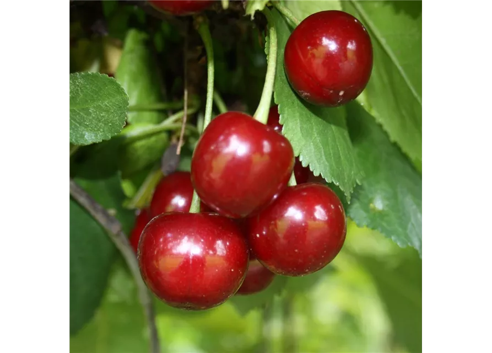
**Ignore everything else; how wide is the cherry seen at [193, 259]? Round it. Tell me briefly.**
Something like 2 cm.

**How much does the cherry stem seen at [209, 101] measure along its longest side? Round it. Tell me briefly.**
Around 4 cm, longest side.

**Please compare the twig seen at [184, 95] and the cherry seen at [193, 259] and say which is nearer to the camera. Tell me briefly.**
The nearer one is the cherry.

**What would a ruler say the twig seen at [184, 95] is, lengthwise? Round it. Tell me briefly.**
About 3 cm, I think.

